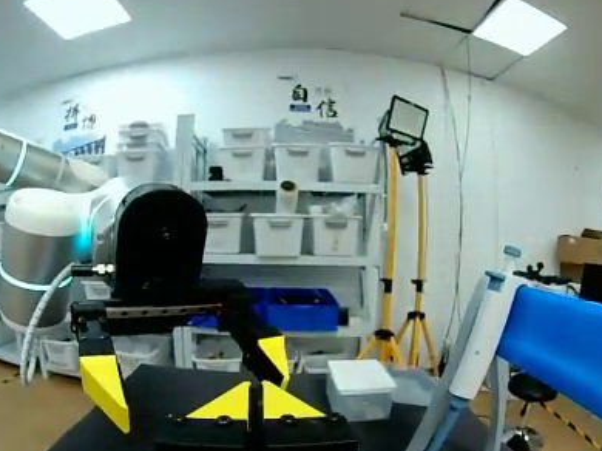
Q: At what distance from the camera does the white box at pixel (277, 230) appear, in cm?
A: About 173.5 cm.
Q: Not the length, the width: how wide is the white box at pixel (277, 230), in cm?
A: About 25.8 cm.
